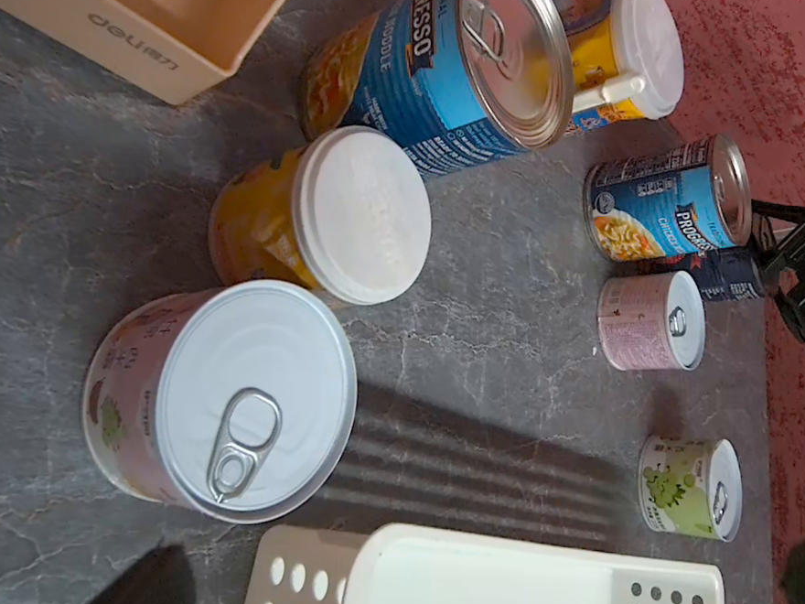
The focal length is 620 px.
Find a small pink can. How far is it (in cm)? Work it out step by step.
Pixel: (650, 309)
Edges: (598, 325), (705, 318)
Size in the image = √((705 - 598)² + (325 - 318)²) = 107 px
Physical size ≈ 9.3 cm
Distance = focal length × physical size / size in the image = 620 × 9.3 / 107 = 53.9 cm
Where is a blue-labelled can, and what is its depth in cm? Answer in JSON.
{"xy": [669, 202], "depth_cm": 48.0}
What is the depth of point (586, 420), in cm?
48.2
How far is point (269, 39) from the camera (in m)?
0.308
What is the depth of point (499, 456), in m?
0.396
